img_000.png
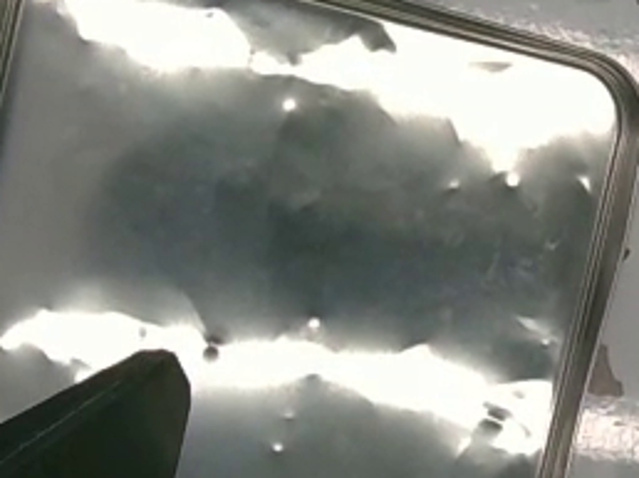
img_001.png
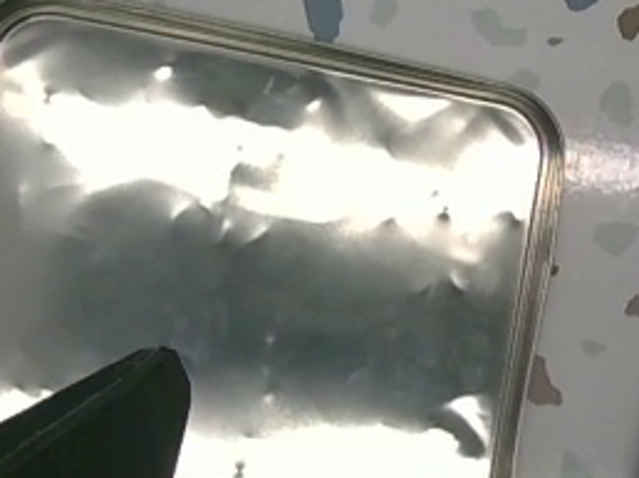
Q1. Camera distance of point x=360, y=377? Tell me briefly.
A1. Point x=360, y=377 sits 12.5 inches from the camera.

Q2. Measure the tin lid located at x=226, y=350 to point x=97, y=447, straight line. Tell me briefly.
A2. As the crow flies, the tin lid located at x=226, y=350 to point x=97, y=447 is 7.6 inches.

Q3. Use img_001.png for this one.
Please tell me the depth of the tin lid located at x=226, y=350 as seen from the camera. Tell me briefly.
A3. Looking through the camera, the tin lid located at x=226, y=350 is about 12.5 inches away.

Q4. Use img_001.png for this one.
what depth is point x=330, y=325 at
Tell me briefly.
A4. Seen from the camera, point x=330, y=325 lies at a depth of 12.5 inches.

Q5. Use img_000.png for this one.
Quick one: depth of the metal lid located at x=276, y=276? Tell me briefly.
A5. The metal lid located at x=276, y=276 is at a depth of 11.4 inches.

